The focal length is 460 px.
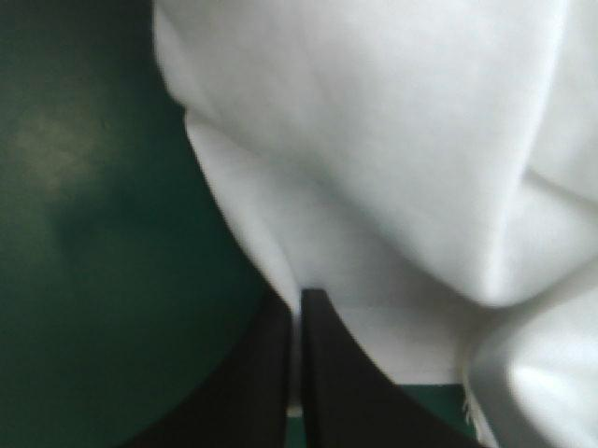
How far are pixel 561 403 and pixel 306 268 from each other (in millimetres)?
79

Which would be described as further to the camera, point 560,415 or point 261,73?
point 560,415

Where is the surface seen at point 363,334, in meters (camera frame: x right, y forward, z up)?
(0.018, 0.122, -0.035)

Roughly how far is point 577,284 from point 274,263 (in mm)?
77

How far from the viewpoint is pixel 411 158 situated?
0.335 ft

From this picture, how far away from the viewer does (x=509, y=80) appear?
100 millimetres

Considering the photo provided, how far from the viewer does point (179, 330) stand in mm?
115

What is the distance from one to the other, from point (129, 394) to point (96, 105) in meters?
0.074

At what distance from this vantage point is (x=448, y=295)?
11.9 cm

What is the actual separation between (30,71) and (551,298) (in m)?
0.130

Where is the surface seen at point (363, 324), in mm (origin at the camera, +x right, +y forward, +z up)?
(18, 121, -32)

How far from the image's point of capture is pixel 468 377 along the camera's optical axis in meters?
0.127

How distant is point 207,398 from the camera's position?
71mm

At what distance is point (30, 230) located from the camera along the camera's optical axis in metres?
0.101

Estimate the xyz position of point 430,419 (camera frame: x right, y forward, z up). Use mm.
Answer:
(19, 65, -30)

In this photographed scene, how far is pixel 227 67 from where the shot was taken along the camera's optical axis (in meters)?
0.094

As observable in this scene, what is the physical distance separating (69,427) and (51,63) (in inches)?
3.63

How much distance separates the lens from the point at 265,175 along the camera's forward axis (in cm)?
10.6

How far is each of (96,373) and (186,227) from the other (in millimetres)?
47
